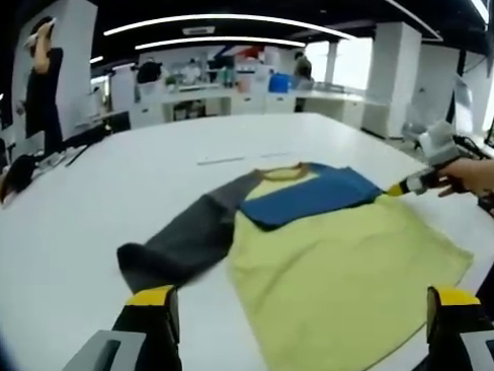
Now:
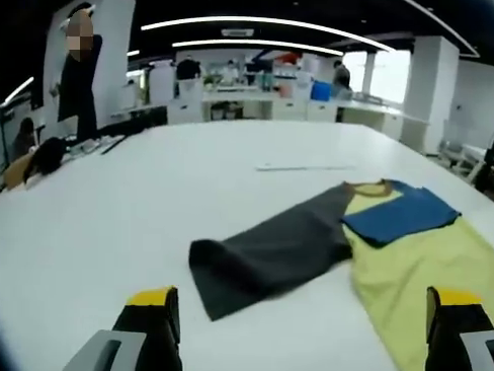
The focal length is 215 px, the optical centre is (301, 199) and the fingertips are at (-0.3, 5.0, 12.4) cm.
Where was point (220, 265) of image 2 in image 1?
[146, 264]
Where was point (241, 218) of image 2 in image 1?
[170, 212]
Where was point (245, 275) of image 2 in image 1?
[167, 269]
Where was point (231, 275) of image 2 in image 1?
[159, 271]
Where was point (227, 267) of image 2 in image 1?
[152, 264]
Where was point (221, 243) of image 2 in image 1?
[142, 245]
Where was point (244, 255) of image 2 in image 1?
[162, 251]
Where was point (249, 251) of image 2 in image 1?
[166, 247]
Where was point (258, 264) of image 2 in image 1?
[175, 256]
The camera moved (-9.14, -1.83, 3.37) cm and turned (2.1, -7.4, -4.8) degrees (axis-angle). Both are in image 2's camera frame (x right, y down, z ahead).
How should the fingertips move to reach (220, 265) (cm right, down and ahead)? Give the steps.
Same point in image 1: (146, 264)
Lens distortion: too large to triangulate
Depth ≈ 23.8 cm
Right of the camera ≈ -9.8 cm
Down from the camera ≈ 7.8 cm
From the fingertips = (right, down, depth) − fingertips = (-9.8, 7.8, 23.8) − (-0.3, 5.0, 12.4) = (-9.5, 2.8, 11.4) cm
Between the fingers? no
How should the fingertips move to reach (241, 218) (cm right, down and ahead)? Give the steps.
Same point in image 1: (170, 212)
Lens distortion: too large to triangulate
Depth ≈ 34.6 cm
Right of the camera ≈ -9.9 cm
Down from the camera ≈ 3.1 cm
From the fingertips = (right, down, depth) − fingertips = (-9.9, 3.1, 34.6) − (-0.3, 5.0, 12.4) = (-9.6, -1.9, 22.2) cm
Between the fingers? no
